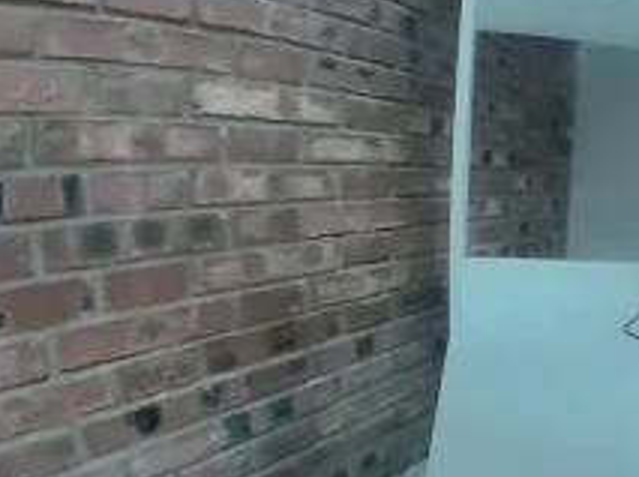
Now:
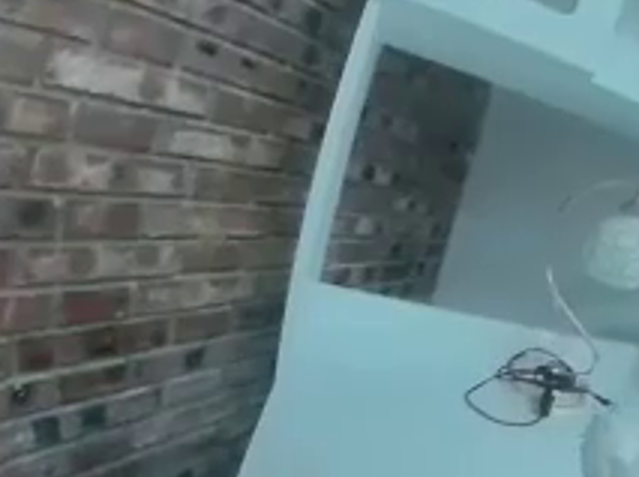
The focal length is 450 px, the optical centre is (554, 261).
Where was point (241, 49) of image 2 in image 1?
[355, 60]
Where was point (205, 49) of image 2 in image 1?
[325, 65]
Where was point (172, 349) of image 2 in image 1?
[345, 338]
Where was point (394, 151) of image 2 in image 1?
[504, 134]
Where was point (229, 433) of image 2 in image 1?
[407, 414]
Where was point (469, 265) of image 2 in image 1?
[594, 221]
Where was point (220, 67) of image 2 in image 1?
[341, 79]
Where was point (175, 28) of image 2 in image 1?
[296, 51]
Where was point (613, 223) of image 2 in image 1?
out of view
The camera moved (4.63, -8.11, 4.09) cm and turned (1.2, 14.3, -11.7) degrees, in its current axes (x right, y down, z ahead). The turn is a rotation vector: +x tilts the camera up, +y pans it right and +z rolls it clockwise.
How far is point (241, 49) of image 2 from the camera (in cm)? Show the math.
In image 1: (355, 60)
Lens distortion: too large to triangulate
Depth ~ 53.5 cm
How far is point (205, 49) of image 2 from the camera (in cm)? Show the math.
In image 1: (325, 65)
Lens distortion: too large to triangulate
Depth ~ 48.4 cm
